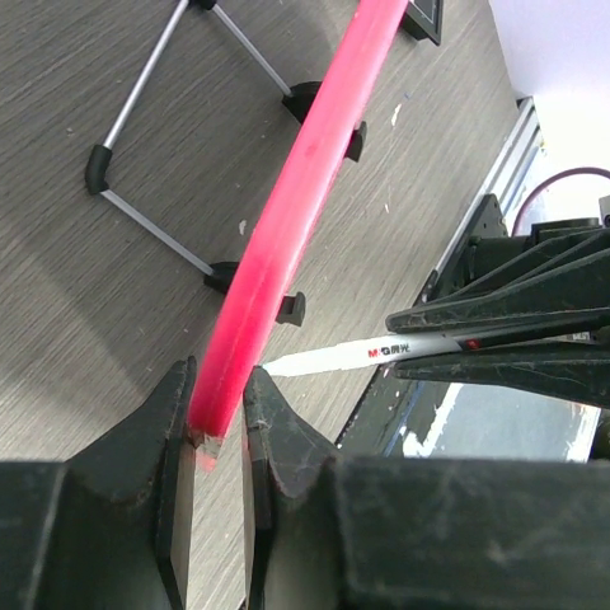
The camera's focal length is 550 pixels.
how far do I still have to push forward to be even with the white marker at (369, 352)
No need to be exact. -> 4 centimetres
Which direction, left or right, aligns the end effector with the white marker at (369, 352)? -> right
